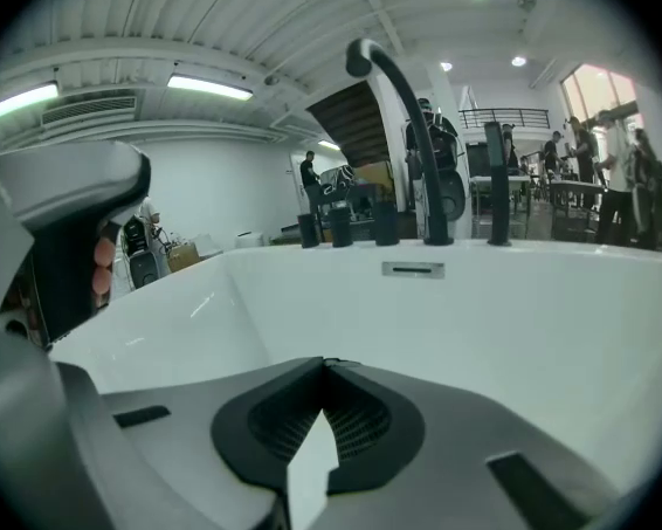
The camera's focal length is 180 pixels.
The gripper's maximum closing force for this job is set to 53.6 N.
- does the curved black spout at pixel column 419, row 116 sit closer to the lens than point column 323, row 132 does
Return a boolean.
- True
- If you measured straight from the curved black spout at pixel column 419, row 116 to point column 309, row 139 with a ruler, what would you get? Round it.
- 5.2 metres.
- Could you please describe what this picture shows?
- A gripper holding a thin white piece is positioned over a glossy white tub with black fixtures along its rim, in a bright workshop-like room where several people are standing in the background.
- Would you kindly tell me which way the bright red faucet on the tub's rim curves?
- The faucet is actually black rather than red, and its top curves toward the left.
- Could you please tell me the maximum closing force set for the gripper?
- The maximum closing force is set to 53.6 N.
